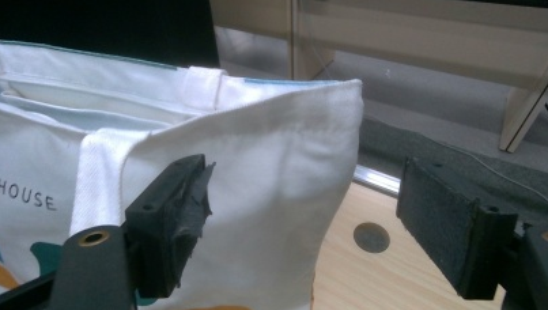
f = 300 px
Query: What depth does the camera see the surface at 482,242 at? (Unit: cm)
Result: The depth is 6.7cm.
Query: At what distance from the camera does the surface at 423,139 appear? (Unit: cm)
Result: Looks like 152.6cm.
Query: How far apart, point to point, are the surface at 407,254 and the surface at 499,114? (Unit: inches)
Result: About 66.8in, straight-line.
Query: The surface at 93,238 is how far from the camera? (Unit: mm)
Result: 67mm, roughly.
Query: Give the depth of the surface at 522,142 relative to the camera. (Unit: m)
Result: Looks like 1.466m.
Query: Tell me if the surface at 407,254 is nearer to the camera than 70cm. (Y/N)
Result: Y.
